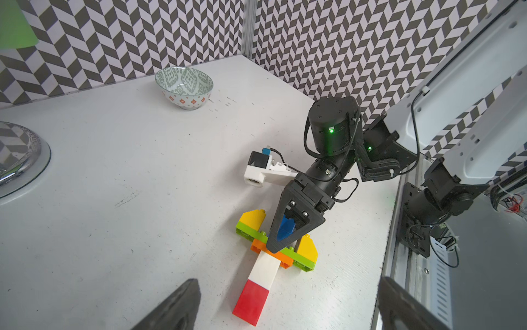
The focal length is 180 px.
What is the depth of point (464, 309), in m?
0.33
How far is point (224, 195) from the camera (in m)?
0.33
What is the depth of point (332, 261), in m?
0.32
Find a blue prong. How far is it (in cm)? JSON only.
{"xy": [285, 228], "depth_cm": 24.6}
